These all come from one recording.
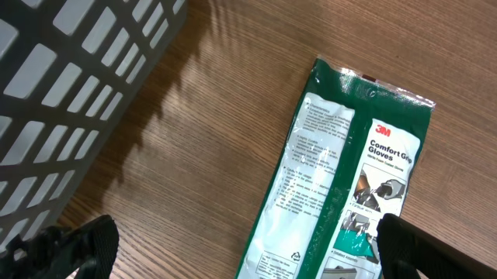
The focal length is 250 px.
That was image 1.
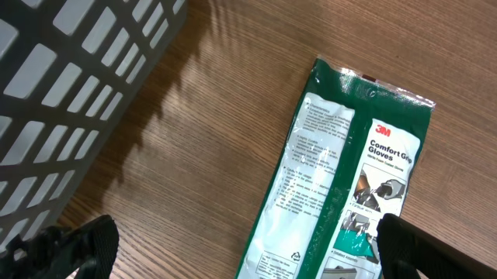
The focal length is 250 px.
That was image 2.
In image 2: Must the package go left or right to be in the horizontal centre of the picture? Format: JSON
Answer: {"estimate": "left"}
